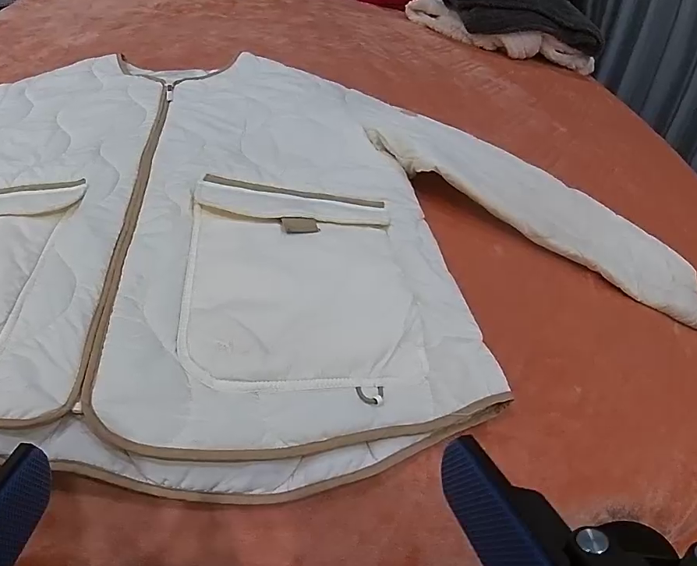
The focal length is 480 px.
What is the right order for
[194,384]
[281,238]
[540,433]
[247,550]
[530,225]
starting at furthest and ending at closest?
[530,225]
[281,238]
[540,433]
[194,384]
[247,550]

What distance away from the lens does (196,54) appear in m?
0.696

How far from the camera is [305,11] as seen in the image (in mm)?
1017

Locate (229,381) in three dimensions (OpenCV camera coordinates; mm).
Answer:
(-64, 54, 254)

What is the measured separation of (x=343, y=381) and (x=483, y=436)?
10.2 centimetres

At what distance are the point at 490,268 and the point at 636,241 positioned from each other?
0.788 feet

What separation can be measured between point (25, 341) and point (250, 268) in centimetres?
15.6

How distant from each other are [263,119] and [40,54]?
0.505m

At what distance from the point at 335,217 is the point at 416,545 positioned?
0.247 metres

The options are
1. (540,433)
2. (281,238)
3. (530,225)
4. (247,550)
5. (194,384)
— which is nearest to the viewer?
(247,550)

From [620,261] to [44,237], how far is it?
1.801 feet

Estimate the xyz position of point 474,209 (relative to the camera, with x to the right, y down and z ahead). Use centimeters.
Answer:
(13.5, -7.7, 49.4)

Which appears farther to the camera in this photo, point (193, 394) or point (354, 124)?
point (354, 124)

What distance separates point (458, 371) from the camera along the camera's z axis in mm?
298

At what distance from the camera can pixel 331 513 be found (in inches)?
9.60

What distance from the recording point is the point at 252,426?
0.792 feet

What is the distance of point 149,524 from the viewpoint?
21.4 centimetres

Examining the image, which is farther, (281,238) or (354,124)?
(354,124)

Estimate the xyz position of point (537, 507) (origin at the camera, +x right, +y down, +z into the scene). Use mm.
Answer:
(42, 46, 88)

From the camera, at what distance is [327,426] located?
0.254 meters

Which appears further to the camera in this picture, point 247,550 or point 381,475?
point 381,475

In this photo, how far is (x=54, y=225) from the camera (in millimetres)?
316

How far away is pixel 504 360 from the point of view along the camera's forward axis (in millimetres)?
347
